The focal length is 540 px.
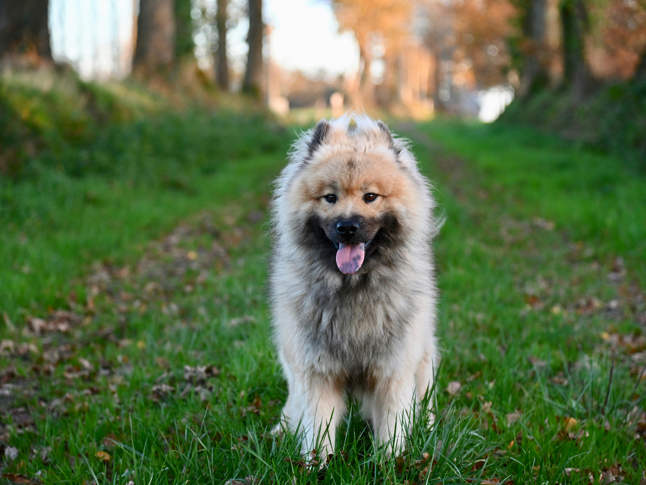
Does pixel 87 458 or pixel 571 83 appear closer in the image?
pixel 87 458

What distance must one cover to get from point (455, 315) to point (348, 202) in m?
2.66

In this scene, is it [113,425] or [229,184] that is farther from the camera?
[229,184]

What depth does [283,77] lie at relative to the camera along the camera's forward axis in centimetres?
7379

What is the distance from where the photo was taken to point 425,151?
17.2 metres

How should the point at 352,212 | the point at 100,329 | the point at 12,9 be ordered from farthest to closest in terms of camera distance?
the point at 12,9 > the point at 100,329 > the point at 352,212

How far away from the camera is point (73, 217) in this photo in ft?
23.4

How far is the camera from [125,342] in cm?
469

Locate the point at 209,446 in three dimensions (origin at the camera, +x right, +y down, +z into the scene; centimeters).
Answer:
(-57, 102, 273)

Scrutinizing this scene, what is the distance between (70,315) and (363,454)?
370cm

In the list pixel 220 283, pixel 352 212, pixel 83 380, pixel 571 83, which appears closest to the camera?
pixel 352 212

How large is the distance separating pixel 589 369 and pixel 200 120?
12330 millimetres

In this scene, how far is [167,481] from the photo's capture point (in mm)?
2543

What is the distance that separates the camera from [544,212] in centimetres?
863

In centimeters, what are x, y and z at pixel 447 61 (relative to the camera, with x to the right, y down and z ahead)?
(1350, -1950, 5804)

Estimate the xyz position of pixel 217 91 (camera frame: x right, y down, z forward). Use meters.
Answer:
(-3.72, -5.31, 19.15)

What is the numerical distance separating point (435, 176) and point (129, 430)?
9.94m

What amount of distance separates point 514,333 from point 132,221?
5.42 m

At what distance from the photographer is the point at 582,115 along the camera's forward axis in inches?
529

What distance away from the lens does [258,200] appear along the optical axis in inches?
396

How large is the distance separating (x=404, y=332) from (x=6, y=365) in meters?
3.27

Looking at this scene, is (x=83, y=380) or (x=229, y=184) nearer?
(x=83, y=380)

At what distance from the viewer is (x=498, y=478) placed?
8.56ft
